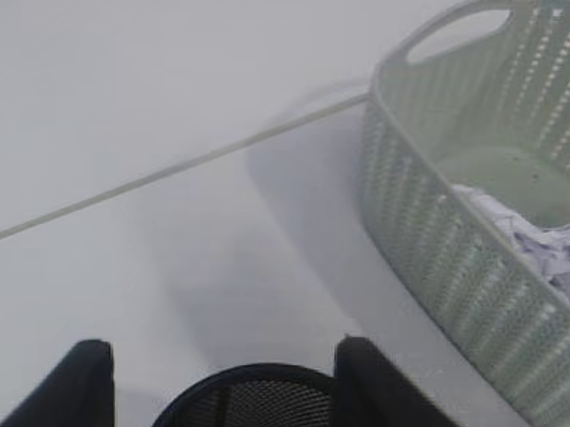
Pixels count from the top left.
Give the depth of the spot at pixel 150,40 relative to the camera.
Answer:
approx. 17.9 inches
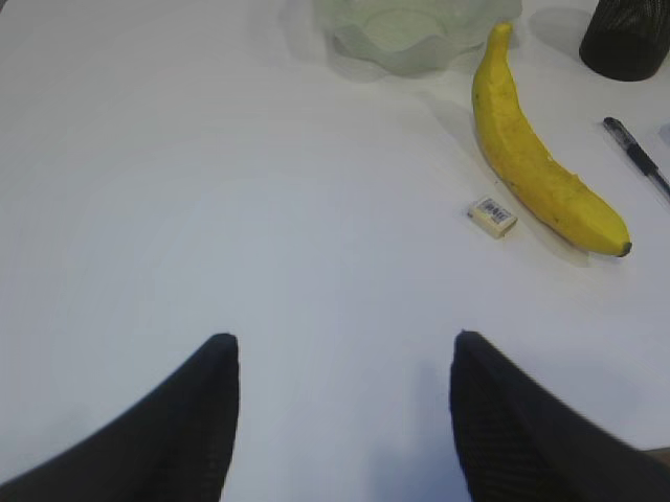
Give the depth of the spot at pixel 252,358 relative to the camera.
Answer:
approx. 14.0 inches
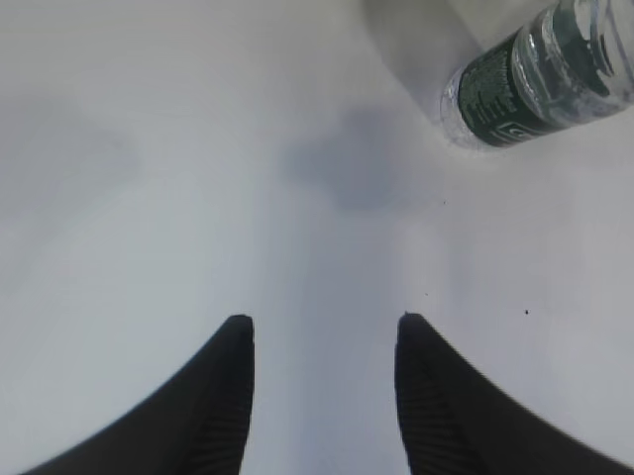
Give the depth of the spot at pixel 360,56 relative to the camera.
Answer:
approx. 12.5 inches
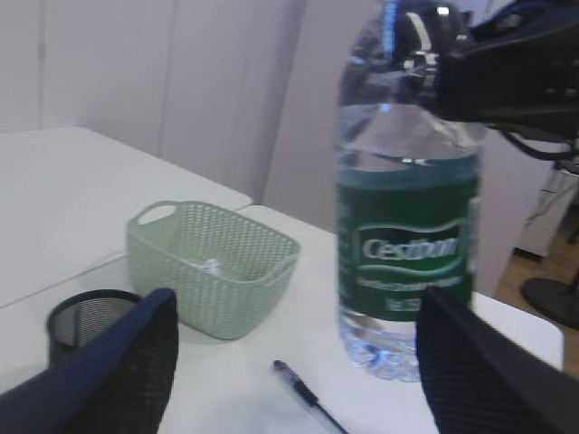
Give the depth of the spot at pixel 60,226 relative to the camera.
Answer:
approx. 28.0 inches
